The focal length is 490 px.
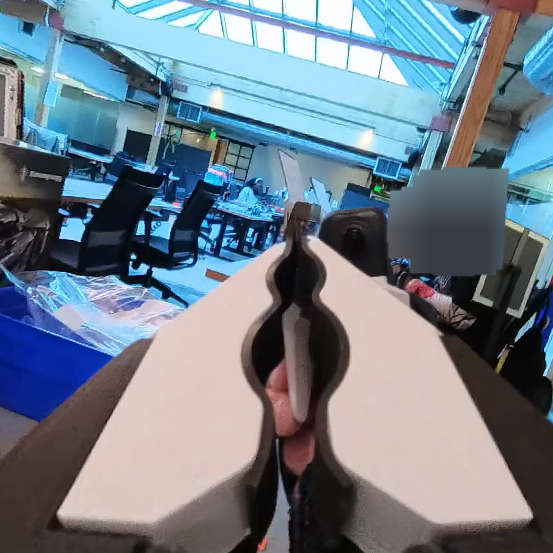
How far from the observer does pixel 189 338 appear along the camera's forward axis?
0.311 ft

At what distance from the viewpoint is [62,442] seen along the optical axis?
75 mm

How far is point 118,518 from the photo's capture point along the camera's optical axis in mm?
64

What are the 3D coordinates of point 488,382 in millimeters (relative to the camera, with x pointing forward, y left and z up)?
(82, -36, -19)

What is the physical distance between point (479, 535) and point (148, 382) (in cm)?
5.6

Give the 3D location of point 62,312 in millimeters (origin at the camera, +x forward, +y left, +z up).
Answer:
(532, 227, -42)

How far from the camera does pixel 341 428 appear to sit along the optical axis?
0.075 m

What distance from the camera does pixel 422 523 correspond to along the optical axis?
61 millimetres

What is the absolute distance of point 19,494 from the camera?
0.067 meters

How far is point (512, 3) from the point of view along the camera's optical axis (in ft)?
12.288

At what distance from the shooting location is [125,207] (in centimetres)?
252.6

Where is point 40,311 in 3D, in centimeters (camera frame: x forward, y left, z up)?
(53.8, 25.3, -4.1)

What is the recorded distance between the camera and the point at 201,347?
0.304ft
